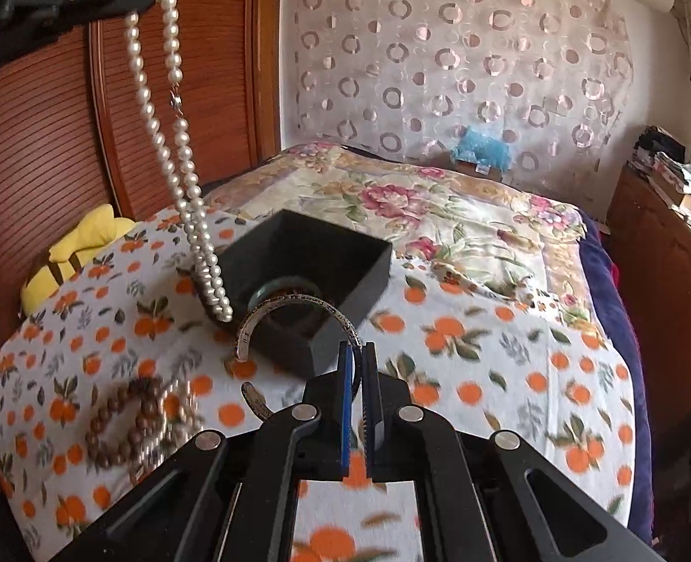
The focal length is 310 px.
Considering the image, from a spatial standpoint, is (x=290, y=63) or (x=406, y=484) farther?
(x=290, y=63)

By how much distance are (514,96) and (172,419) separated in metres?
2.08

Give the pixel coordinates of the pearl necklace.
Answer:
(184,152)

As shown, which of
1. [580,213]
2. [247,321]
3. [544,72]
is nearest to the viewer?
[247,321]

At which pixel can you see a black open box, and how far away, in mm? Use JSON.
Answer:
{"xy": [309, 264], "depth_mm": 320}

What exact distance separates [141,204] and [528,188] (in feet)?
6.79

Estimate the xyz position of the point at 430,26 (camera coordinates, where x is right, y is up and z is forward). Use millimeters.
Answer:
(500, 1535, 1334)

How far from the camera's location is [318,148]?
1.38 m

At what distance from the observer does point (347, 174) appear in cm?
125.7

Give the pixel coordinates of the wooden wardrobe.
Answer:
[59, 114]

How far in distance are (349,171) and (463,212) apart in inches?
20.95

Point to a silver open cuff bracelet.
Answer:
[299,309]

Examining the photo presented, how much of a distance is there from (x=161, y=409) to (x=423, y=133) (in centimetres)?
204.3

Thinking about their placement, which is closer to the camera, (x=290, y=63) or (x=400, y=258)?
(x=400, y=258)

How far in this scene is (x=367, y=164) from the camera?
1.33m

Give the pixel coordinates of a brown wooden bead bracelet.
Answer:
(129, 419)

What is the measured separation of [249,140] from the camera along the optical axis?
1.24 meters

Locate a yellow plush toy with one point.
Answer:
[79, 249]

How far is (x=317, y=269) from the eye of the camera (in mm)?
316

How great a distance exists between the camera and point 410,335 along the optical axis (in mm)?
263

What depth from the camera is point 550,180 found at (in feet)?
5.13

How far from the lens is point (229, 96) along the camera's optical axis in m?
1.03

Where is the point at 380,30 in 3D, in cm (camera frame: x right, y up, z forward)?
(20.4, 157.5, 146.0)
